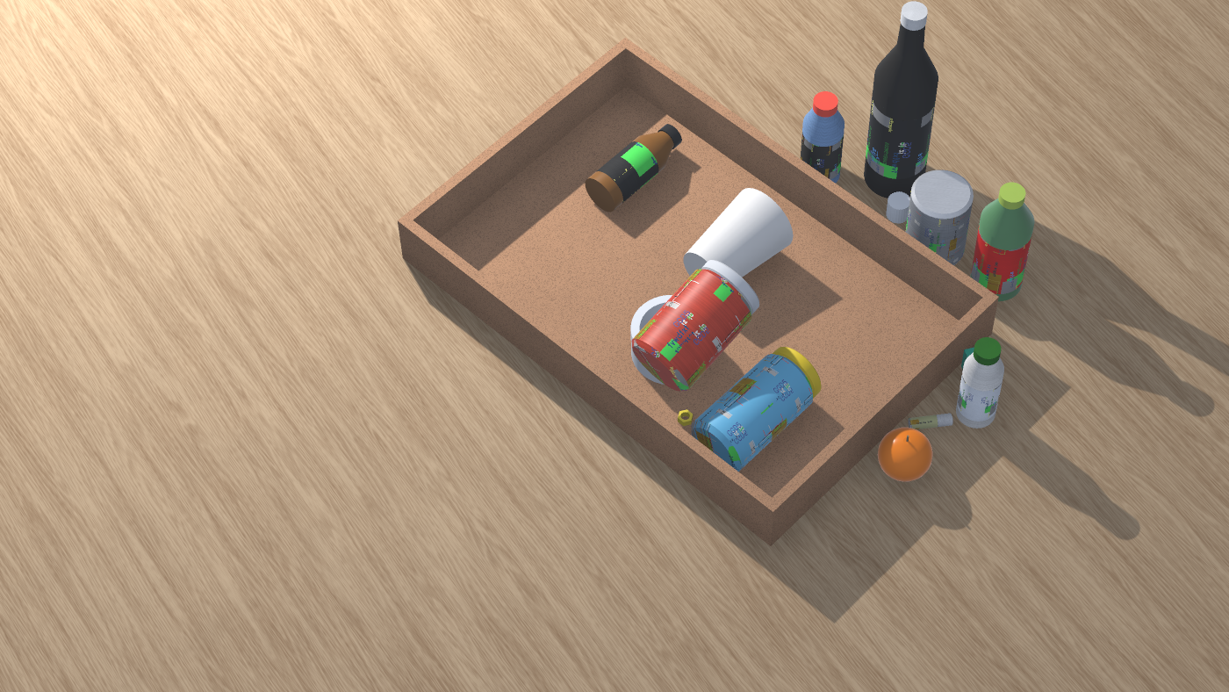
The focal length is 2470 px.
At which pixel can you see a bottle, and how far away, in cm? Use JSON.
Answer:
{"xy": [823, 136], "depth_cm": 299.8}

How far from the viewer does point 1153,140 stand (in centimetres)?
311.6

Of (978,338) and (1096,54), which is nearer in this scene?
(978,338)

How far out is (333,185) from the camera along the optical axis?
3.094 metres

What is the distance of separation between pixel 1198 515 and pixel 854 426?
1.329ft

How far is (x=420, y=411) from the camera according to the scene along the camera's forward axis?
9.506 ft

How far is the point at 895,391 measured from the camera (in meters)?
2.814

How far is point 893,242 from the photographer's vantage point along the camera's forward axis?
116.27 inches

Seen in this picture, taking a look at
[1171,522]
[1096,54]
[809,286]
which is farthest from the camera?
[1096,54]

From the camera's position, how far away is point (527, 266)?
301.3cm

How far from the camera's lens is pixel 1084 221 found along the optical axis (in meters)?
3.043

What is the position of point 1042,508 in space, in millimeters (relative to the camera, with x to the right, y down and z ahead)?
(487, 185, 2808)

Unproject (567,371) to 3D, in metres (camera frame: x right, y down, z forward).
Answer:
(-0.055, 0.030, 2.886)

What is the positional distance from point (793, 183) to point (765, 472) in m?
0.399

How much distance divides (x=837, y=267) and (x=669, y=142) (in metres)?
0.266

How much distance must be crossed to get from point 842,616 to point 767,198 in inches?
20.90

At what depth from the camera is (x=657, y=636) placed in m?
2.722

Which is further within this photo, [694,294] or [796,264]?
[796,264]
